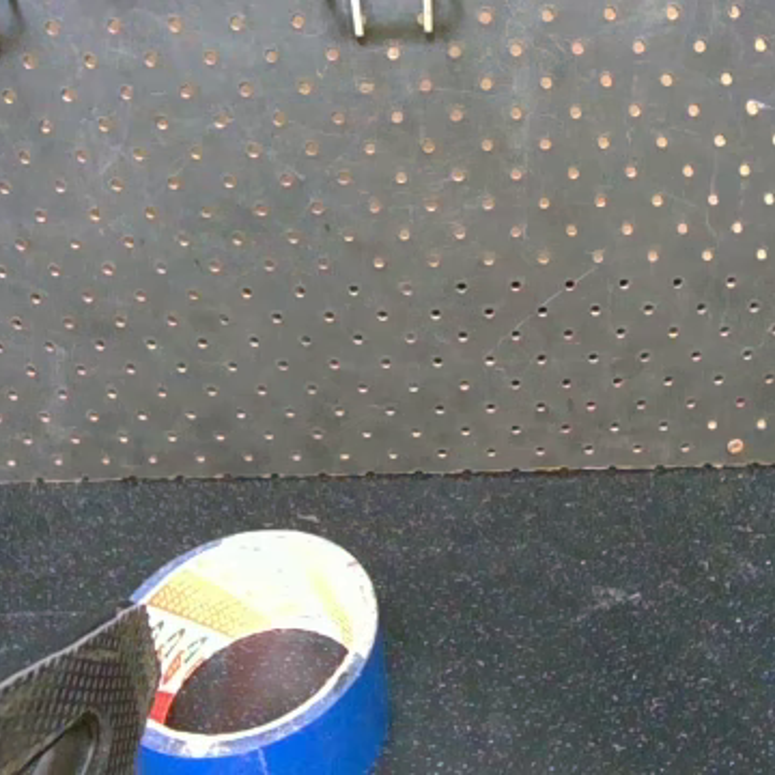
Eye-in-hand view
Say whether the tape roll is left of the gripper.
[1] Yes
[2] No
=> [1]
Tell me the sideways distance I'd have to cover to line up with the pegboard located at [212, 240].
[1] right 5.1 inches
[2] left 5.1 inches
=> [2]
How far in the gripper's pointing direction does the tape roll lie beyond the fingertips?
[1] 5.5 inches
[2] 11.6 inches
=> [1]
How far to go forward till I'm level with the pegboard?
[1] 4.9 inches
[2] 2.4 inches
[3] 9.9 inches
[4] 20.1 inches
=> [3]
